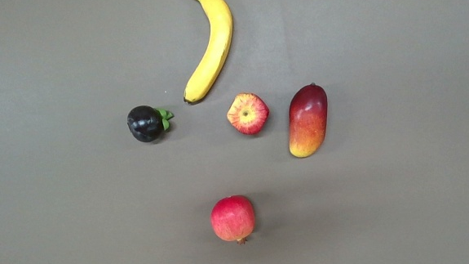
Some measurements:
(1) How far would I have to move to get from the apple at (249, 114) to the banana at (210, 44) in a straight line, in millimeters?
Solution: My estimate is 129 mm.
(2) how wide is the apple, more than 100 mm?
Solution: No.
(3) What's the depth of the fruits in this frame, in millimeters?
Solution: Its depth is about 532 mm.
